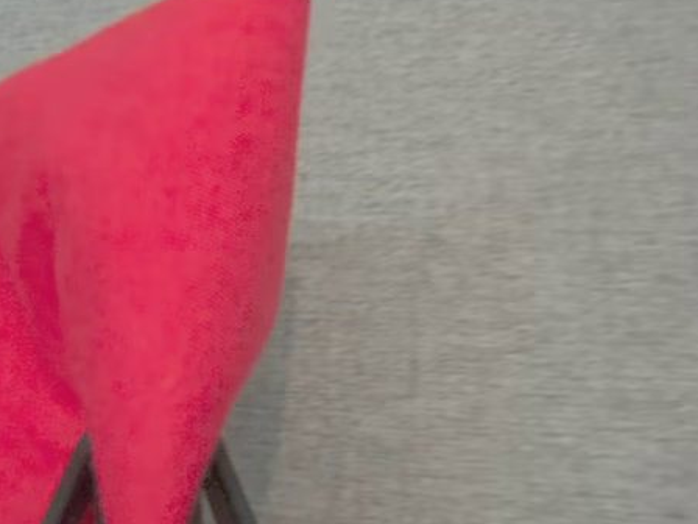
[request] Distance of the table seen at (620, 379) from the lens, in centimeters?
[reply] 16.2
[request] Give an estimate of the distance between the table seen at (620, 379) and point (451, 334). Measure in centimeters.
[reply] 3.2
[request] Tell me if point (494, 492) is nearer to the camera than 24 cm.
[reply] Yep
